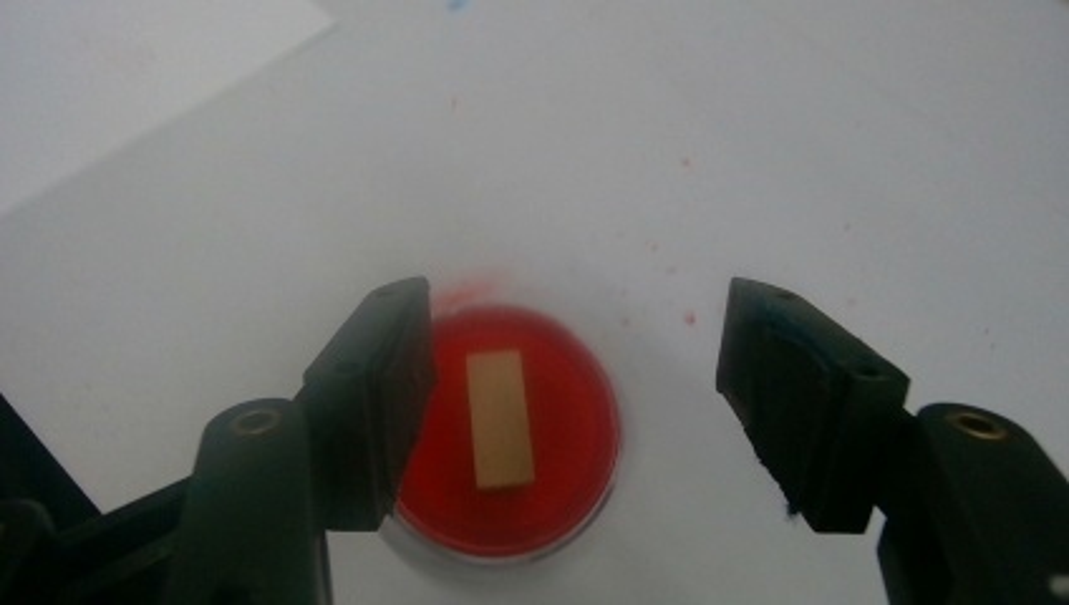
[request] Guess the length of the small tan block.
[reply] 3.9 centimetres
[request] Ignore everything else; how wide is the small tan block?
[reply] 1.5 centimetres
